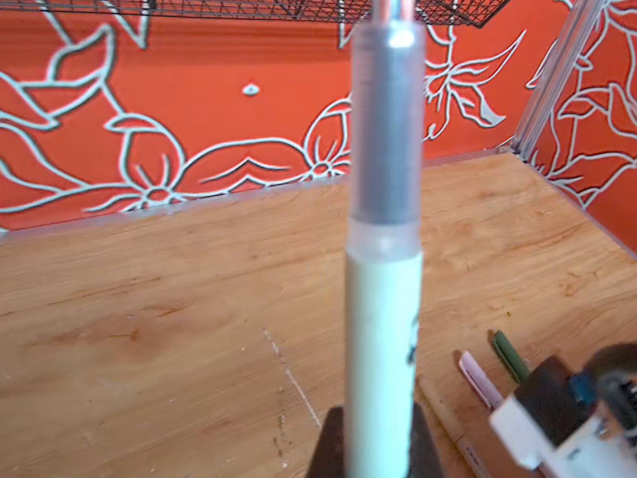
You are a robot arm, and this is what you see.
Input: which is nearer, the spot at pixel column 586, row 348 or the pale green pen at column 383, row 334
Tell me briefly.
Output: The pale green pen at column 383, row 334 sits closer.
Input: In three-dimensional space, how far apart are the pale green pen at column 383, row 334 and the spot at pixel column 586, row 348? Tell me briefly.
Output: About 0.540m.
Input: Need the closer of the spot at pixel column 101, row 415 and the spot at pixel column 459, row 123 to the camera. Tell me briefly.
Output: Looks like the spot at pixel column 101, row 415.
